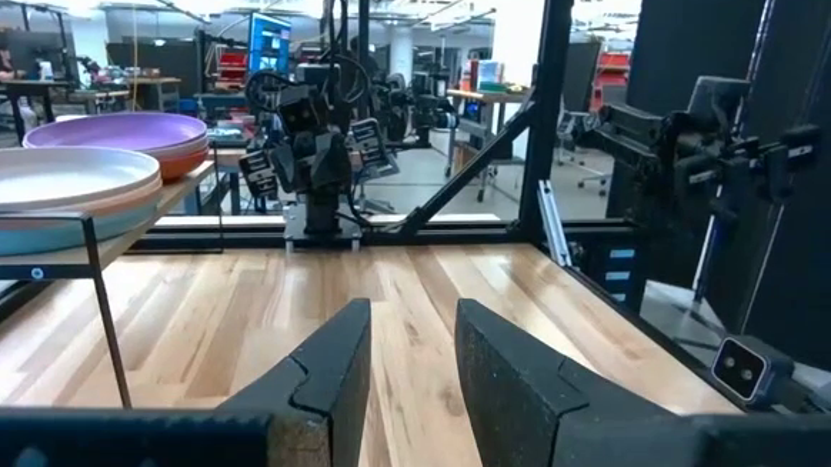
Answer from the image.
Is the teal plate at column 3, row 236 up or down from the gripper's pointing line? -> The gripper should go down.
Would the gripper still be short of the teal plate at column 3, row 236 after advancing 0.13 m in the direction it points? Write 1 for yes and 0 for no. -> 1
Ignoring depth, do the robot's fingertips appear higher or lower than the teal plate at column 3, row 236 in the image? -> In the image, the robot's fingertips appear lower than the teal plate at column 3, row 236.
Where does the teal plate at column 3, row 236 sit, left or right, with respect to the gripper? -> The teal plate at column 3, row 236? left.
